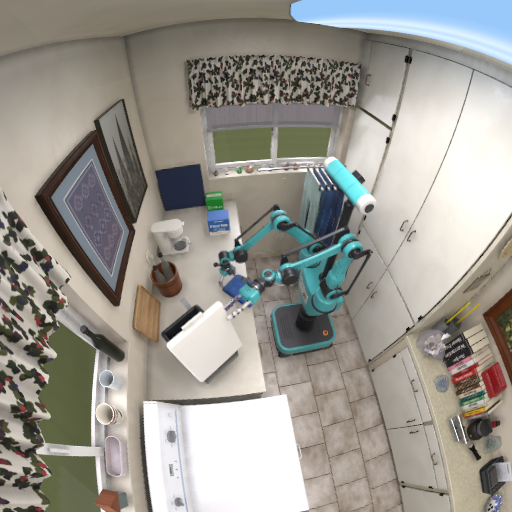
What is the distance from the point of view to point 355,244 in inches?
41.49

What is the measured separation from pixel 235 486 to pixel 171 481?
32.2cm

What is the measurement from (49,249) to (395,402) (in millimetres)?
2331

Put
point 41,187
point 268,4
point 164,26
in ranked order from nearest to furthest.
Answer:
1. point 41,187
2. point 268,4
3. point 164,26

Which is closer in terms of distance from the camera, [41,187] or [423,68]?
[41,187]

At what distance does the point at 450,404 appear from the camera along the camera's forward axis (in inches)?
42.16

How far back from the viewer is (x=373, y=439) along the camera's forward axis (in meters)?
1.619

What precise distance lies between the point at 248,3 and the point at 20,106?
2.965 ft

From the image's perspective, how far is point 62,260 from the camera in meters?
0.681

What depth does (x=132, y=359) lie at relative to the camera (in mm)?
1123

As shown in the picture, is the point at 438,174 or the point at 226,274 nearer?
the point at 438,174

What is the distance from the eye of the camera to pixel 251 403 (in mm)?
1157

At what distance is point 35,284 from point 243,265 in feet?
4.647

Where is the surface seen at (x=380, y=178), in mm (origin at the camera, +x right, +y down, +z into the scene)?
(908, -565, 1580)

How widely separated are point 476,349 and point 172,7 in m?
2.315

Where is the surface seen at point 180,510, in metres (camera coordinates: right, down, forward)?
(-0.357, 1.203, 0.676)

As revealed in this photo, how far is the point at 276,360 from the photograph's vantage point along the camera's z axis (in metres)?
2.187

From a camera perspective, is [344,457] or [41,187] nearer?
[41,187]

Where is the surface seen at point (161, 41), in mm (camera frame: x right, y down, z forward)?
(-631, -1433, 1118)

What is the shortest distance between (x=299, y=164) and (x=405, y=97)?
1222 mm

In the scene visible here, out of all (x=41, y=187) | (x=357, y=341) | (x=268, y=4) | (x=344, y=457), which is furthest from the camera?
(x=357, y=341)

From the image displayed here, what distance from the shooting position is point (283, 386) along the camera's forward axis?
202.1 cm

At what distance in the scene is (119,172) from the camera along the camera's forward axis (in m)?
1.190
